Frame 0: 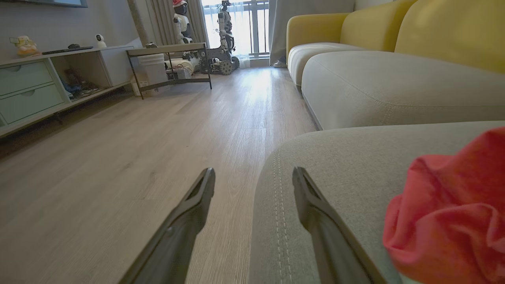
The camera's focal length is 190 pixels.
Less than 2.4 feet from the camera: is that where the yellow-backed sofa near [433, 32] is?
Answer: No
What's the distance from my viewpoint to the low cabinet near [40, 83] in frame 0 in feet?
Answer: 4.1
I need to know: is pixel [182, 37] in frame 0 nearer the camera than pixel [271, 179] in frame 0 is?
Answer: No
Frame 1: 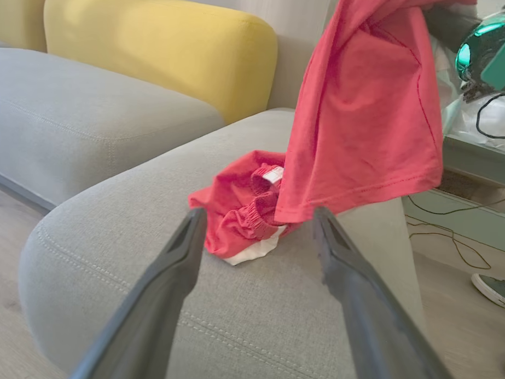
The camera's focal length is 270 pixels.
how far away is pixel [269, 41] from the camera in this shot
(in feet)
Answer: 3.4
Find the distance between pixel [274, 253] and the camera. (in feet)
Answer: 1.1
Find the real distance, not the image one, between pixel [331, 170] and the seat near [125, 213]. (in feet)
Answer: 0.9
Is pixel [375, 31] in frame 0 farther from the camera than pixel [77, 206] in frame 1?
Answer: Yes
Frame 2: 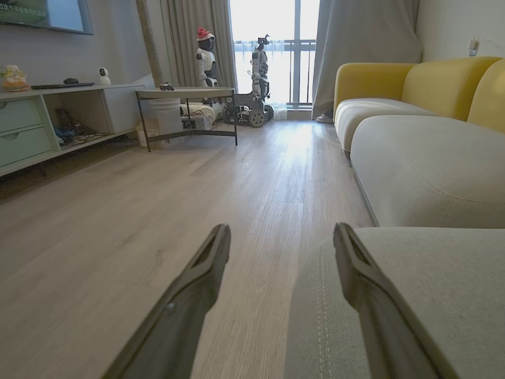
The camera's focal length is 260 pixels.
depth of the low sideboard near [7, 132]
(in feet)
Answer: 4.6
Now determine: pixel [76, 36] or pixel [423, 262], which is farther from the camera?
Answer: pixel [76, 36]
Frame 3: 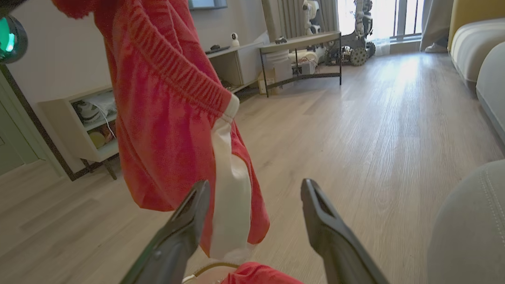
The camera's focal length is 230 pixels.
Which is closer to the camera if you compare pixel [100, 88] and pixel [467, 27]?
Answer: pixel [100, 88]
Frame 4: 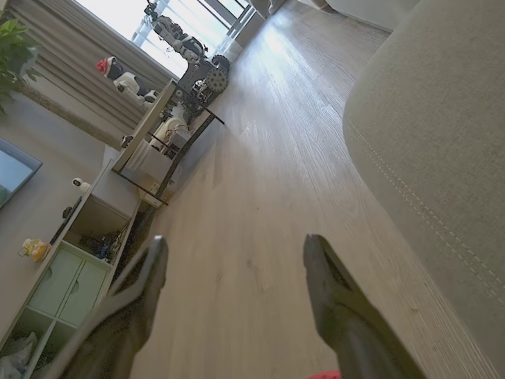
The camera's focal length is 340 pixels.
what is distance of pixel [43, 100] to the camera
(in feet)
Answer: 9.2
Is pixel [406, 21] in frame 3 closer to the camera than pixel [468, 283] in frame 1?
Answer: No
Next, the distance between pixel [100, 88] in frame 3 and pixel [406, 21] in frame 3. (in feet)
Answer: 12.2
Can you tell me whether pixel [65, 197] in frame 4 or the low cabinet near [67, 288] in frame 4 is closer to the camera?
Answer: low cabinet near [67, 288] in frame 4
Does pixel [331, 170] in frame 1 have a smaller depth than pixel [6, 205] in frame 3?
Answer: Yes
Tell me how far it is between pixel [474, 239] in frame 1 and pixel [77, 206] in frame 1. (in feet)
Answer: 5.0
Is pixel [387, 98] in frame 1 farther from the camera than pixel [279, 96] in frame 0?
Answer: No
